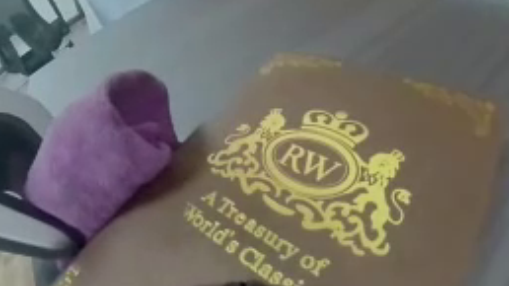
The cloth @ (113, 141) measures 5.2 cm across.
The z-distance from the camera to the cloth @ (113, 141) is 13.0 cm.
